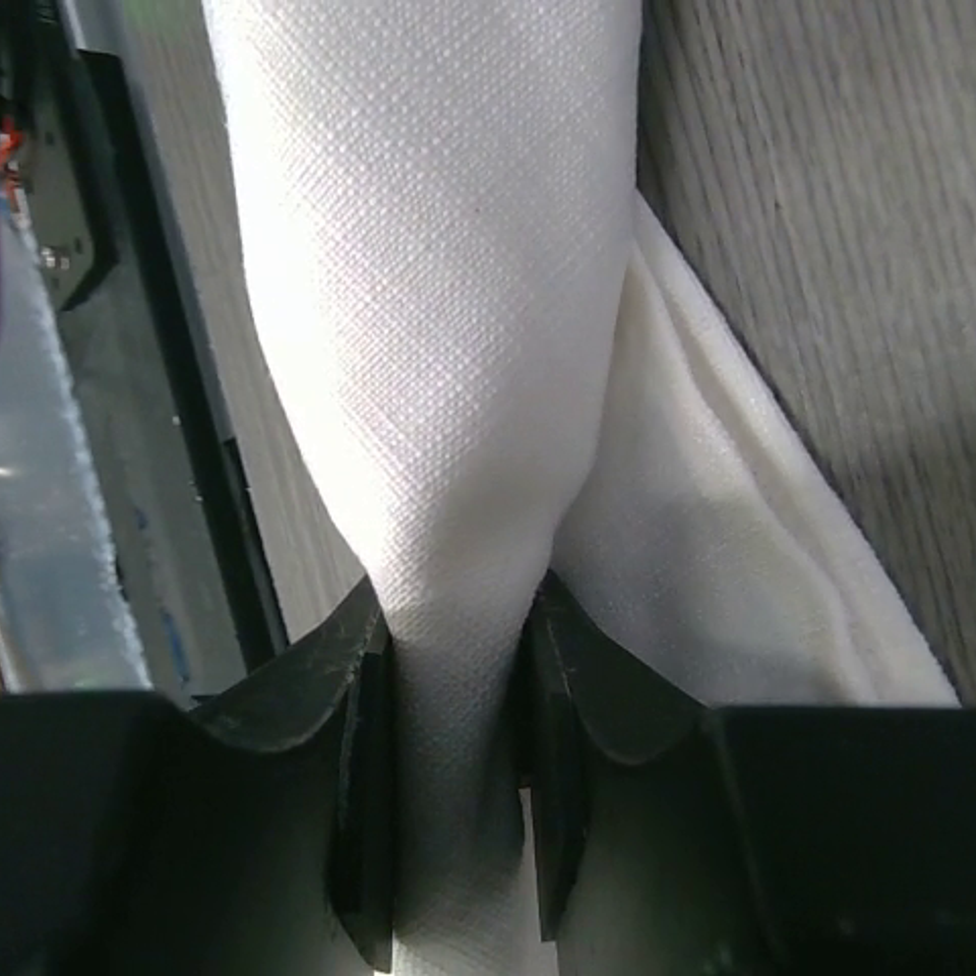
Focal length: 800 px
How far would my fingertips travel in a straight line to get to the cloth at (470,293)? 65 millimeters
